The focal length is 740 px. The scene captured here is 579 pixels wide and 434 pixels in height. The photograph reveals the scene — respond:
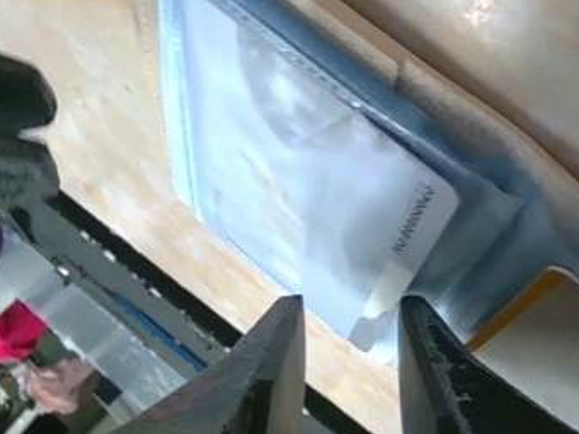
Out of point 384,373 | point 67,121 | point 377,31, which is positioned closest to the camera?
point 377,31

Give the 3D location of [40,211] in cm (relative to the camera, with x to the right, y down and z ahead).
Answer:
(-13.7, -0.3, 42.7)

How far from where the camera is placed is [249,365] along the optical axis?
105 millimetres

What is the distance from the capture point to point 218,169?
160mm

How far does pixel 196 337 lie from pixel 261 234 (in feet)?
0.702

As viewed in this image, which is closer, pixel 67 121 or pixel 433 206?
pixel 433 206

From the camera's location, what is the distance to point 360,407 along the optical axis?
0.259 meters

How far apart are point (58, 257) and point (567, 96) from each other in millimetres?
416

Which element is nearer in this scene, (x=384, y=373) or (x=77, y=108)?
(x=384, y=373)

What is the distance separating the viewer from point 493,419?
0.272 ft

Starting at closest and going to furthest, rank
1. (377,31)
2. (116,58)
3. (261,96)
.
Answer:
(377,31)
(261,96)
(116,58)

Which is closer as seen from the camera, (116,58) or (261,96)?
(261,96)

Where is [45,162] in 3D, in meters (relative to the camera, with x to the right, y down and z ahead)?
(-0.043, -0.010, 0.136)

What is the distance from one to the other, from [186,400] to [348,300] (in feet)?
0.231

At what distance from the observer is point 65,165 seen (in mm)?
311

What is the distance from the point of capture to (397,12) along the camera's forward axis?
10.1 centimetres

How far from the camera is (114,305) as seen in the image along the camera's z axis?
445 mm

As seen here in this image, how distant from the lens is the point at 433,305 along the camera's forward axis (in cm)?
13.6

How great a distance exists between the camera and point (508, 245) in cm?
11.2

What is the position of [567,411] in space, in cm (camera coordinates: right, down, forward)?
(5.2, 3.7, 13.4)

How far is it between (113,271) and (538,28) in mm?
344

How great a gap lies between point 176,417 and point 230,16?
62 millimetres

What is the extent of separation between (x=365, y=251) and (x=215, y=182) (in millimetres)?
44
